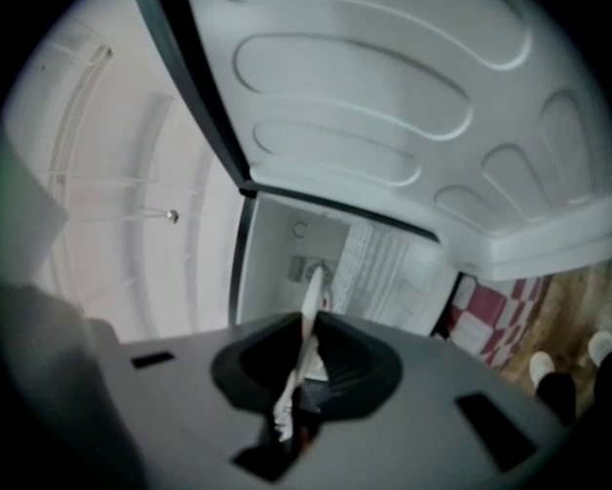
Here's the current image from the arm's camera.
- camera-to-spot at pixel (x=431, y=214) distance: 13 centimeters
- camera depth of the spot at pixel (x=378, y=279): 44 centimeters
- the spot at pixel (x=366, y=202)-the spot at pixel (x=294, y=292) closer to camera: the spot at pixel (x=366, y=202)
